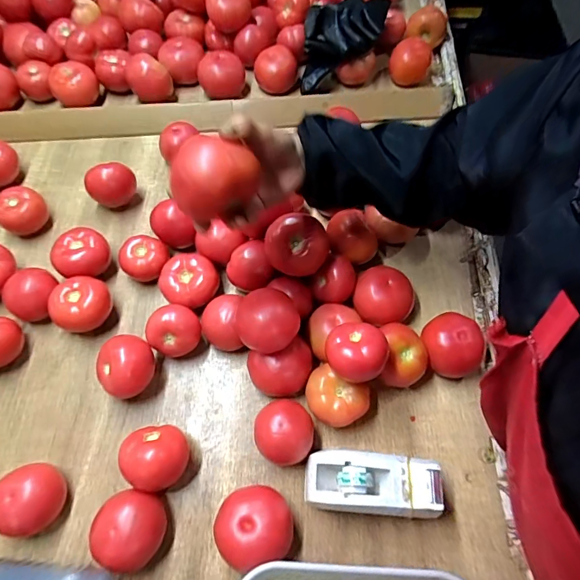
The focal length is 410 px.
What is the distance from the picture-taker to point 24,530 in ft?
1.405

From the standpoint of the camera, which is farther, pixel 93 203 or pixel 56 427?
pixel 93 203

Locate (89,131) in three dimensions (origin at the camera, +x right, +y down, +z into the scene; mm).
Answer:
(-361, -284, 733)

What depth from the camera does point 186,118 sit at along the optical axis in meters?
0.703

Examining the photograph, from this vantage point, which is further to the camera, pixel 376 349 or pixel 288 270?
pixel 288 270

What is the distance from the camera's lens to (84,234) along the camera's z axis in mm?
578

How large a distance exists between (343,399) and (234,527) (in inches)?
6.88

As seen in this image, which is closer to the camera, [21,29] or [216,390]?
[216,390]

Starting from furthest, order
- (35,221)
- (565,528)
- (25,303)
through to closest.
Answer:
(35,221) > (25,303) > (565,528)

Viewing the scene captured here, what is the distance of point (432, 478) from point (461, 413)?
0.407 feet

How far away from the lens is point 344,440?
498mm

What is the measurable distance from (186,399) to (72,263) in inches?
9.54

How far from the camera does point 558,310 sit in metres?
0.267

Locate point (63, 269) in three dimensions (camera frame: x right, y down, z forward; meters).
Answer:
(-0.311, -0.028, 0.561)

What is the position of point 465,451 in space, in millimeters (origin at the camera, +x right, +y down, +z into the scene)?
(212, 195, 493)

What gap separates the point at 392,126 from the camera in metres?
0.447

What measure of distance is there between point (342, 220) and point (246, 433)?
0.309m

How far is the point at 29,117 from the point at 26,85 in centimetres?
11.4

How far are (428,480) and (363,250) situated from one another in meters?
0.291

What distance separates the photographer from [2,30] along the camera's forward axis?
79.4 centimetres

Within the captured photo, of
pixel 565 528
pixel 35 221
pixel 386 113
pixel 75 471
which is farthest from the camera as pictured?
pixel 386 113

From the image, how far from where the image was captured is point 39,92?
76.8cm

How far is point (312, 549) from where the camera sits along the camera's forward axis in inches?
17.54
